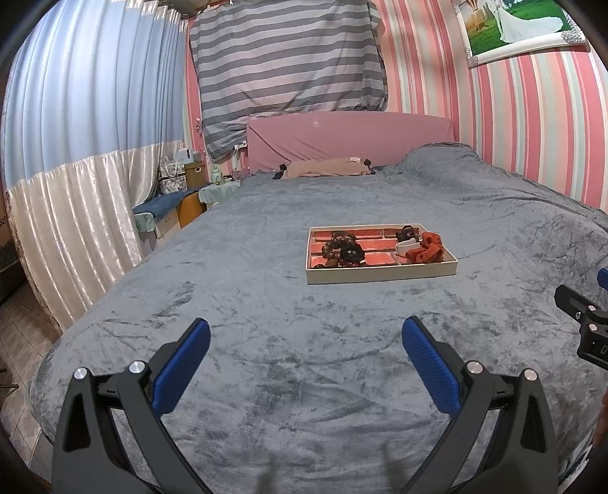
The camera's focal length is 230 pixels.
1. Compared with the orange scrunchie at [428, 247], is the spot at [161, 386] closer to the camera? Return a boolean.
true
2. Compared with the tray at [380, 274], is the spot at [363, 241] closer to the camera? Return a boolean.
false
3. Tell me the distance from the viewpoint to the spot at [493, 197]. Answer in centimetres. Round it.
74
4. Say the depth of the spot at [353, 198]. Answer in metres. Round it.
1.06
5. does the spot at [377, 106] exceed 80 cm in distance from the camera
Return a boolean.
true
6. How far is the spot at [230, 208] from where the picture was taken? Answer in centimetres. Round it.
109
